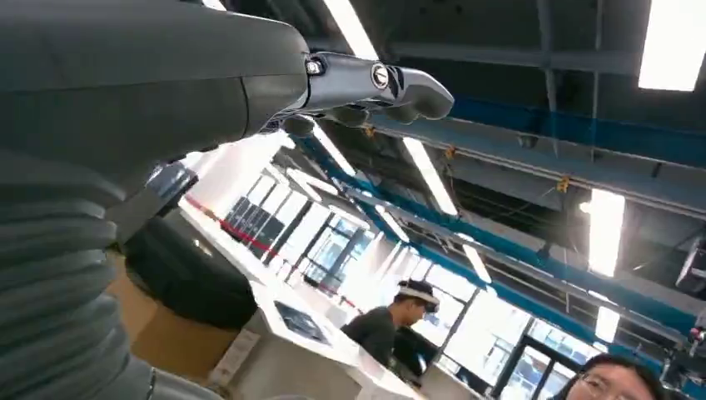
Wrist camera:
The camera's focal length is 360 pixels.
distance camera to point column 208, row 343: 781 millimetres
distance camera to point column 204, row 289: 701 millimetres
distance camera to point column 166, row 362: 727 millimetres
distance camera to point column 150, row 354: 693 millimetres
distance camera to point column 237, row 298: 759 millimetres
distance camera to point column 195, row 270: 692 millimetres
